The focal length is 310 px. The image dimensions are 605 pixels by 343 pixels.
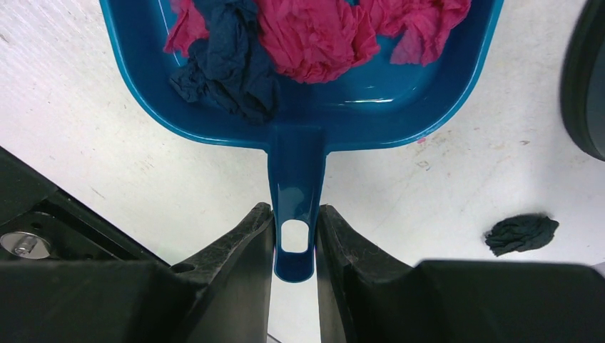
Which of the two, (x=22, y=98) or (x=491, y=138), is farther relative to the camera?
(x=491, y=138)

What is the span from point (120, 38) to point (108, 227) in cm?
17.3

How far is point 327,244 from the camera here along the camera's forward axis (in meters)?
0.098

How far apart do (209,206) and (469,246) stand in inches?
9.09

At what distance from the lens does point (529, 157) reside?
0.710 feet

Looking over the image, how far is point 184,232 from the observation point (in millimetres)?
231

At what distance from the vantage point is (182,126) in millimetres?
108

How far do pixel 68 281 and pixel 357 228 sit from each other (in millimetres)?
229

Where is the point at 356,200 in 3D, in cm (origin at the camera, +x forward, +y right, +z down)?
(22.7, 4.1, 2.1)

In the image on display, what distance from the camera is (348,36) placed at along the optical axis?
0.100 meters

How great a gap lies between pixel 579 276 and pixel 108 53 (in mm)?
180

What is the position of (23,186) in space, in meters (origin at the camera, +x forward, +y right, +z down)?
(0.191, -0.173, 0.009)

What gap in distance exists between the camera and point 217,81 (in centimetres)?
10.3

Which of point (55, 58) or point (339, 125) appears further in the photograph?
point (55, 58)

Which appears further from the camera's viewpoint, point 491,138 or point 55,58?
point 491,138

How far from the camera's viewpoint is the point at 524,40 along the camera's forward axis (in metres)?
0.162

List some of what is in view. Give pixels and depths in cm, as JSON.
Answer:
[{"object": "blue plastic dustpan", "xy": [343, 115], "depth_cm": 12.4}]

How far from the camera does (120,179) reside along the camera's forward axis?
19.5 centimetres
